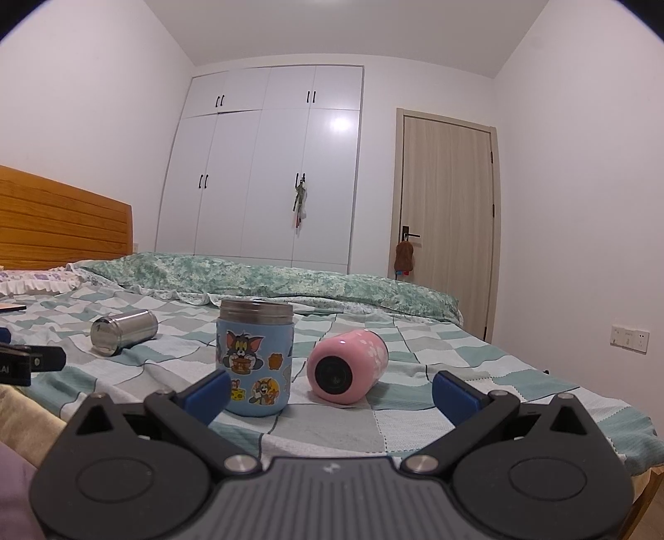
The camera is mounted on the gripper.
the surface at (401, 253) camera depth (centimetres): 225.9
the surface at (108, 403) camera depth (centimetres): 7.0
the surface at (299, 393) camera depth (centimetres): 35.1
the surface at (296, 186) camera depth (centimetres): 230.8
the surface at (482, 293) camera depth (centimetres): 227.4
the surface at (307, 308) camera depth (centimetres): 107.3
